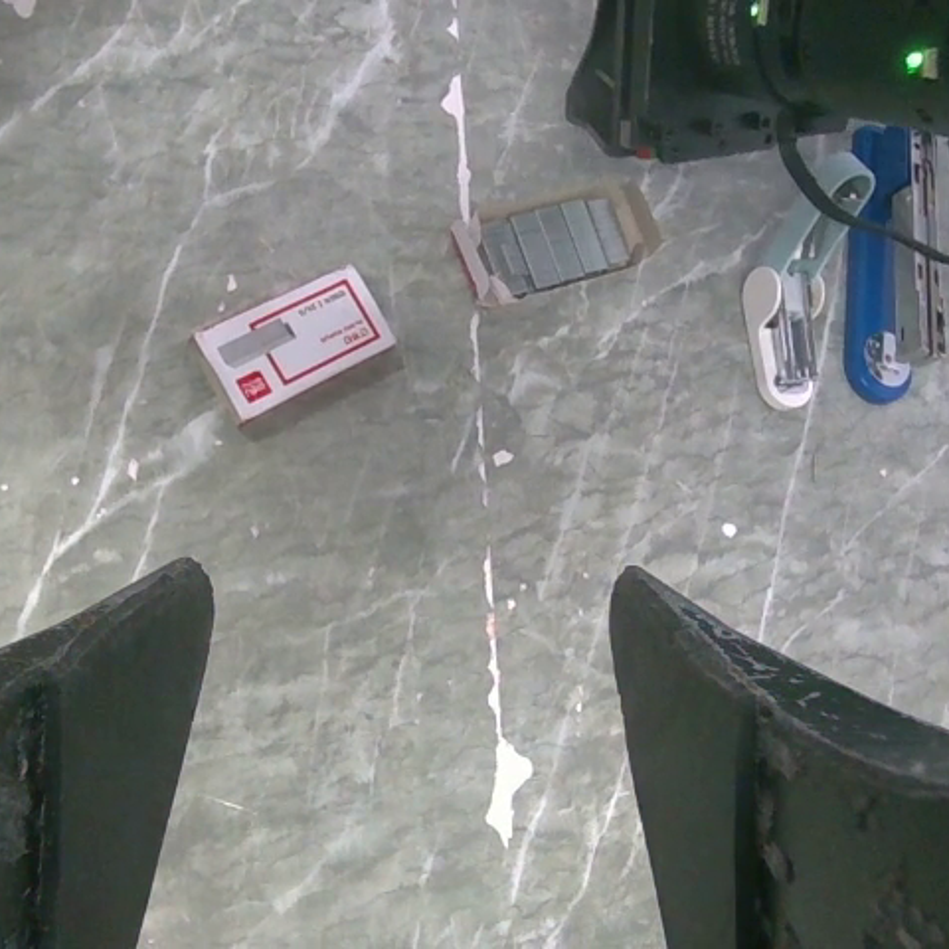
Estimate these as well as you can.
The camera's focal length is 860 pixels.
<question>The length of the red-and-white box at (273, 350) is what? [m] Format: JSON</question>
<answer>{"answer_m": 0.069}</answer>
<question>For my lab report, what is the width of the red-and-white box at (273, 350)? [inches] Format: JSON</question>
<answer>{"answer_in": 1.4}</answer>
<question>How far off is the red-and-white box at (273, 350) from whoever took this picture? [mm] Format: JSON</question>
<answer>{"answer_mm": 319}</answer>
